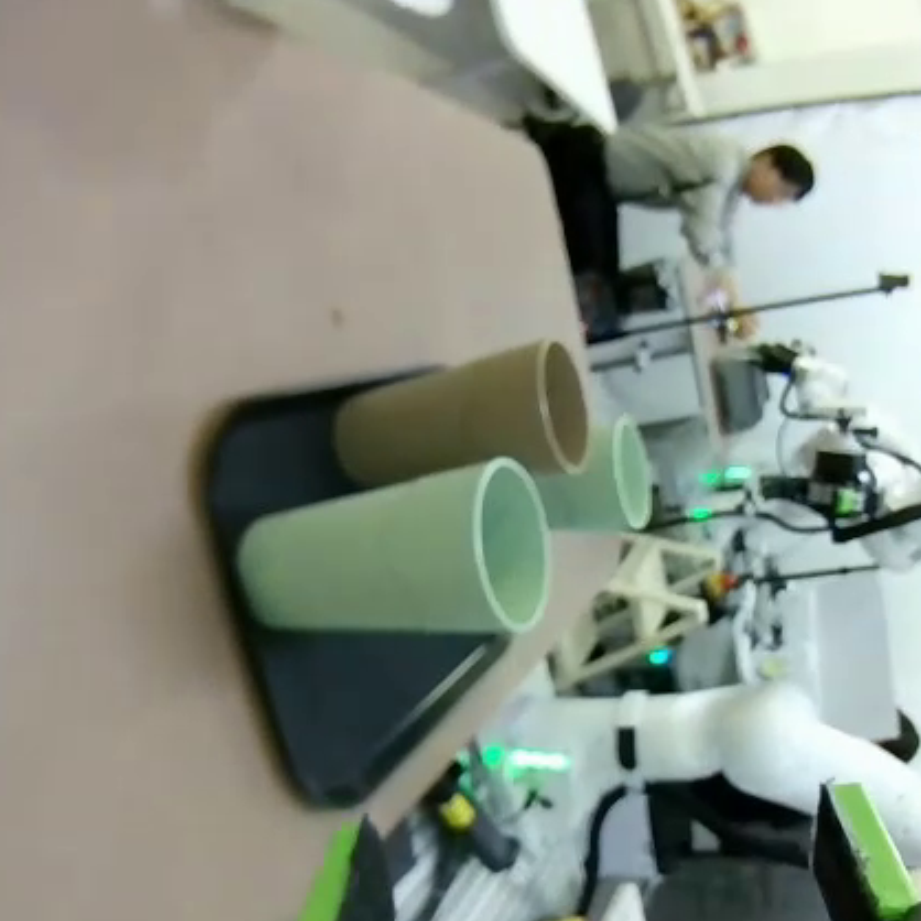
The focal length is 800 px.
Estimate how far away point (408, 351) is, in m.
0.593
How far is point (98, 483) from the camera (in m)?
0.328
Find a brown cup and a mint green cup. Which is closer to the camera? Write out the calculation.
Brown cup: at (514, 404), depth ~ 38.9 cm
Mint green cup: at (443, 551), depth ~ 32.8 cm
Compare the depths: 32.8 < 38.9
Answer: mint green cup
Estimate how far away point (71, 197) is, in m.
0.310
